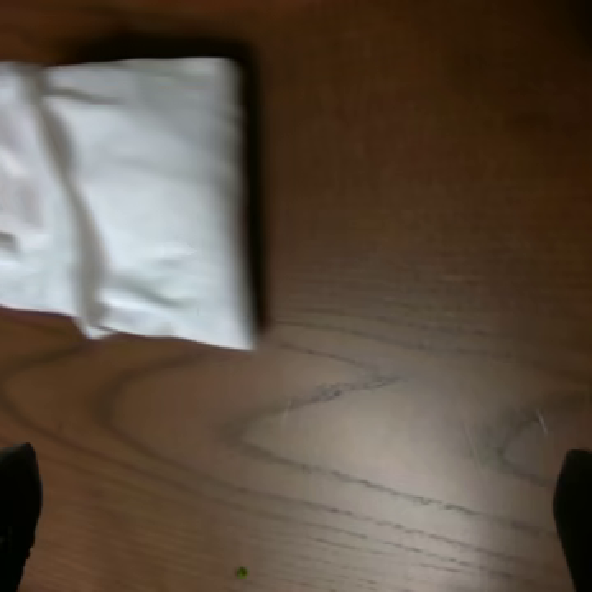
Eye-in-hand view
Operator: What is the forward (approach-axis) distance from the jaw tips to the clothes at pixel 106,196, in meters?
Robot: The clothes at pixel 106,196 is 0.201 meters ahead.
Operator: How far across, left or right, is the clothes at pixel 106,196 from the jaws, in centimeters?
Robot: Around 10.1 centimeters to the left.
